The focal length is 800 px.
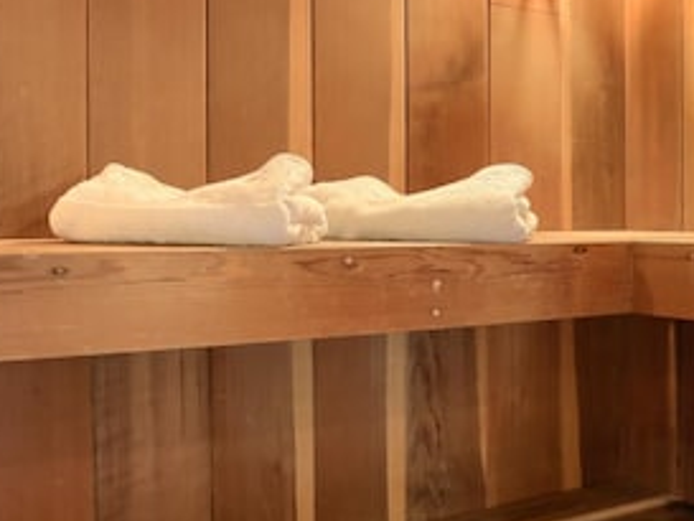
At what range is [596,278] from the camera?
105 cm

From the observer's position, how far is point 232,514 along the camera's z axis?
4.10 ft

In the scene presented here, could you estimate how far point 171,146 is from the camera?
3.80 feet

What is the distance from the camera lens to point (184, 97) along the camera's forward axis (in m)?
1.17

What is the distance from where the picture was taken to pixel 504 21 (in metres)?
1.40

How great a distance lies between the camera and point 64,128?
1.10 metres

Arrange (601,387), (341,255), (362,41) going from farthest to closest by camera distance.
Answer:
(601,387)
(362,41)
(341,255)

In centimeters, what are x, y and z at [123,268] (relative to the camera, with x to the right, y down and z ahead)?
(-21, 1, 76)

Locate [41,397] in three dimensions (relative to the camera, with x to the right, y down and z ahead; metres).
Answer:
(-0.42, 0.19, 1.12)

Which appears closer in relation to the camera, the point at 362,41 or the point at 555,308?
the point at 555,308

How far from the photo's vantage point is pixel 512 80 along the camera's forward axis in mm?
1415

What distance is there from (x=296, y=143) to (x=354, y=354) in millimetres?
360

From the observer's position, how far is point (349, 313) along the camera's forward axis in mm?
870

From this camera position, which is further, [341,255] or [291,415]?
[291,415]

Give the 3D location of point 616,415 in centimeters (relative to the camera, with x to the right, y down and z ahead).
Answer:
(52, 30, 157)

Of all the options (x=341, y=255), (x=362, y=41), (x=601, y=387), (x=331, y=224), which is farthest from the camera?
(x=601, y=387)

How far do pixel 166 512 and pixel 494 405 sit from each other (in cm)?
59

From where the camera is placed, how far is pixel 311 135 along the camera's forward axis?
125 cm

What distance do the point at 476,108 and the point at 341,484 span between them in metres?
0.67

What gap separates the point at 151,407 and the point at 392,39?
2.26 feet

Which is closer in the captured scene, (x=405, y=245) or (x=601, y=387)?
(x=405, y=245)

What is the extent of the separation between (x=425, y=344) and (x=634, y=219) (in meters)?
0.49

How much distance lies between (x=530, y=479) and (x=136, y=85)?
0.97 m
